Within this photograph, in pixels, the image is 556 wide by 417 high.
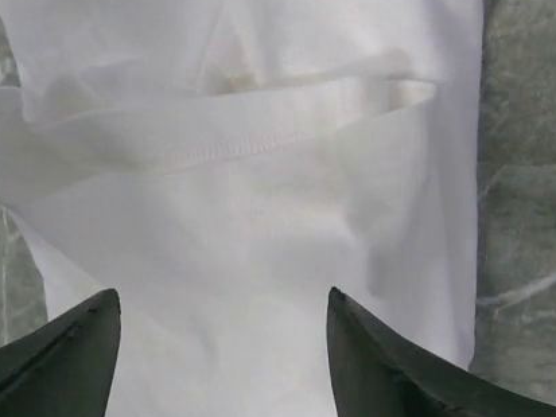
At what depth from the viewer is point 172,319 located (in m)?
0.245

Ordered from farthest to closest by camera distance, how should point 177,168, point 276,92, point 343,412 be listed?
point 177,168
point 276,92
point 343,412

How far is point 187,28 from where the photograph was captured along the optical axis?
0.214 meters

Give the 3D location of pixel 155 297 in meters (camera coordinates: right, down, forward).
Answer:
(-0.058, 0.042, 0.244)

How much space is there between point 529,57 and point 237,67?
0.097m

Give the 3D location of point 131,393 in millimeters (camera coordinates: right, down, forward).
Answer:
(-78, 98, 271)

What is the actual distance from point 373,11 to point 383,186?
0.188 feet

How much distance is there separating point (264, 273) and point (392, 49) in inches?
3.56

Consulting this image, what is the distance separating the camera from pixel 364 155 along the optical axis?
162 mm

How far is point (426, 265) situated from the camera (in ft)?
0.557

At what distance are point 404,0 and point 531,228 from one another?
0.270ft

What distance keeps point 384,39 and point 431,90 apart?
0.024 metres

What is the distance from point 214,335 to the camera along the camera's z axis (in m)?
0.235

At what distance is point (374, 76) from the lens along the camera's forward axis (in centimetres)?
17.2

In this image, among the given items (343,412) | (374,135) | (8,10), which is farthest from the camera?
(8,10)

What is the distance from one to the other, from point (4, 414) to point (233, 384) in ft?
0.560

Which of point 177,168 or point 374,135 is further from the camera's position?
point 177,168

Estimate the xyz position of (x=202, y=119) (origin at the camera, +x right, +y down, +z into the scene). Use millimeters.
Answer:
(-28, -32, 194)

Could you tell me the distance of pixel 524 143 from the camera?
0.557ft

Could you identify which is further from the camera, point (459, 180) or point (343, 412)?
point (459, 180)

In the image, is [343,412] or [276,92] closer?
[343,412]

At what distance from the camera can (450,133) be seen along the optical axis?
16.4cm

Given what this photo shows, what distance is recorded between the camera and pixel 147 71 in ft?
0.741
